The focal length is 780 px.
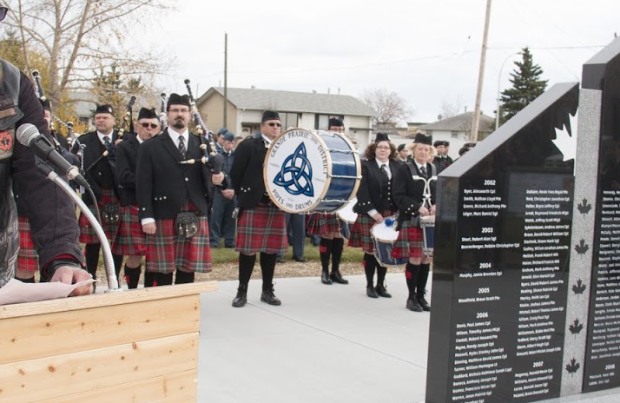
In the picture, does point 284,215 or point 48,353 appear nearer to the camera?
point 48,353

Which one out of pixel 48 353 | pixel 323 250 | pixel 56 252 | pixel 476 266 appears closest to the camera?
pixel 48 353

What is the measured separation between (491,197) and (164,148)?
3588 mm

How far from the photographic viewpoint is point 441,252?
3.30 meters

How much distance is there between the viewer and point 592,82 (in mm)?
3834

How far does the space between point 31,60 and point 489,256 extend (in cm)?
2092

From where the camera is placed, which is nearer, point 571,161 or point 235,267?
point 571,161

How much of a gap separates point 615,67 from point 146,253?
4035 mm

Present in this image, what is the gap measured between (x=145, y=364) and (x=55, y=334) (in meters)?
0.24

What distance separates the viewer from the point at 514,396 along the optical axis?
3.55m

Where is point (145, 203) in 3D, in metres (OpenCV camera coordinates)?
(-1.34, 0.02, 6.28)

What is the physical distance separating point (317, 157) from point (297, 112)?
63.4m

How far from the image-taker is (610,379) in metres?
3.93

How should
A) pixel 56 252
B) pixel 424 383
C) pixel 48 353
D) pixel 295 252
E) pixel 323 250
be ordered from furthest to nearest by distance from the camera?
pixel 295 252, pixel 323 250, pixel 424 383, pixel 56 252, pixel 48 353

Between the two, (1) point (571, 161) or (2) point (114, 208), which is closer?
(1) point (571, 161)

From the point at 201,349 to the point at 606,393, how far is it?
2751 mm

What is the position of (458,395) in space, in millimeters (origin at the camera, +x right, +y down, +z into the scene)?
(633, 832, 3345)

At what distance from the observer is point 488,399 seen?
3.46 metres

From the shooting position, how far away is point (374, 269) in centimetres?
831

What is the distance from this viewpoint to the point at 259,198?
289 inches

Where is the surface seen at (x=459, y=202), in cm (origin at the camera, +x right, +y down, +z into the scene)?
(61, 1, 325)

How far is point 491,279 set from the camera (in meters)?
3.41

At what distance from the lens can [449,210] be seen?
10.7ft
